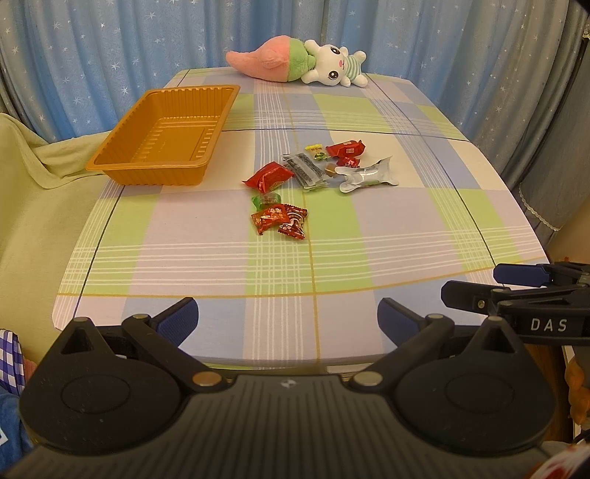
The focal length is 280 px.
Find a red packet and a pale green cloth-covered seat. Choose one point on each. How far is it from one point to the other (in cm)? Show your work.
Red packet: at (273, 173), depth: about 38.9 cm
Pale green cloth-covered seat: at (56, 175), depth: about 87.4 cm
Difference across the image: about 102.0 cm
Depth difference = 87.4 - 38.9 = 48.5 cm
Straight-line distance = sqrt(difference across the image^2 + depth difference^2) = sqrt(102.0^2 + 48.5^2) = 112.9 cm
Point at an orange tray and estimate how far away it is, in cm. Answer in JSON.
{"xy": [165, 140], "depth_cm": 48.1}
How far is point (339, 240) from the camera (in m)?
0.358
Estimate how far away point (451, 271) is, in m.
0.330
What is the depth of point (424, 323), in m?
0.090
